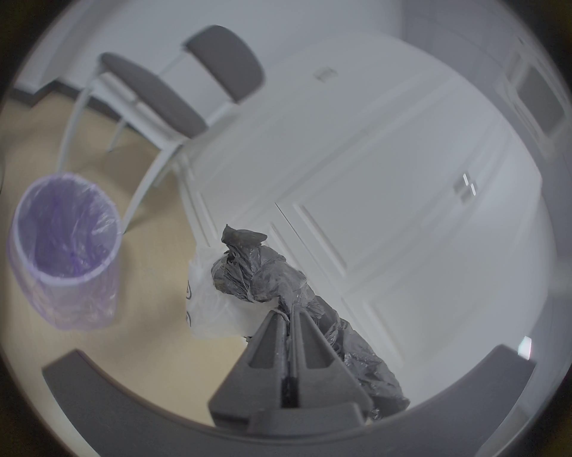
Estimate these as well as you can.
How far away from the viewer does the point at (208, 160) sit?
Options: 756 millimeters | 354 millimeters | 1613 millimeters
756 millimeters
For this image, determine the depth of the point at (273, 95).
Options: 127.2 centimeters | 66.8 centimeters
66.8 centimeters
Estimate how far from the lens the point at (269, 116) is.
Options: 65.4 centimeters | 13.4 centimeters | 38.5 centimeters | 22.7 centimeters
65.4 centimeters
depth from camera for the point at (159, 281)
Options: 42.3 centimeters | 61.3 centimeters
42.3 centimeters
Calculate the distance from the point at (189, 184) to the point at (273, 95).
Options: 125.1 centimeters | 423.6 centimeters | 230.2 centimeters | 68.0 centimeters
68.0 centimeters
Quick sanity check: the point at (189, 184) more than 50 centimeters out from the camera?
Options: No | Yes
Yes
